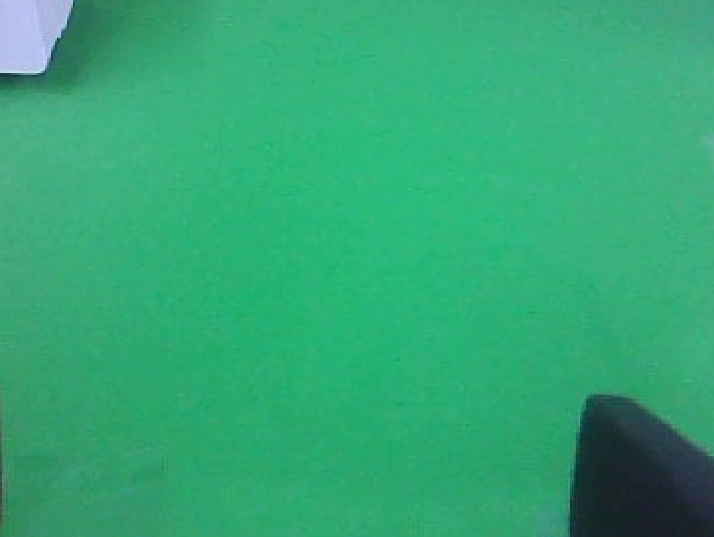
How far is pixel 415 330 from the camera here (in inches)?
17.33

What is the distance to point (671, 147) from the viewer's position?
1.728ft

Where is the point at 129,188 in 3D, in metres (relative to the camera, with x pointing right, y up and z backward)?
(-0.112, 0.039, -0.477)

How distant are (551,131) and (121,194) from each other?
0.747ft

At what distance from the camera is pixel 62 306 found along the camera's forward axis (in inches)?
16.98

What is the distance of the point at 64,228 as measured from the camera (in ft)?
1.504

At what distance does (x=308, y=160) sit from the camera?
49.9cm

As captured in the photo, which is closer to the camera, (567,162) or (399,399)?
(399,399)

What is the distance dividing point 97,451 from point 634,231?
0.888 ft

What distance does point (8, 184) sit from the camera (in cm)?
47.3

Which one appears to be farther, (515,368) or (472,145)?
(472,145)

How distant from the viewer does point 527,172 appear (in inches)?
19.96

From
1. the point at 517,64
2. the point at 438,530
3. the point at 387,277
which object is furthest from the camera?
the point at 517,64

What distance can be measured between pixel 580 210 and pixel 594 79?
0.102 m

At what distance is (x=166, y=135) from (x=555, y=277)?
0.207 m

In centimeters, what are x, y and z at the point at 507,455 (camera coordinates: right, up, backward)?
(6.0, -7.4, -40.7)

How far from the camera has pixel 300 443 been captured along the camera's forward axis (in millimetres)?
402

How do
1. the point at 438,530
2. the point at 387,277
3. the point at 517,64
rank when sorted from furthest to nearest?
the point at 517,64 > the point at 387,277 > the point at 438,530

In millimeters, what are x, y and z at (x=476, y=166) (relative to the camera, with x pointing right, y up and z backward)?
(61, 52, -507)

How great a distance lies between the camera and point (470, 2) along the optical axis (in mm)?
593

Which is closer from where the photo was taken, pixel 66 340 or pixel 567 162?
pixel 66 340

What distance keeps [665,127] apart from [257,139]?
0.218 meters

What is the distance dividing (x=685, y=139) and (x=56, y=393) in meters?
0.344
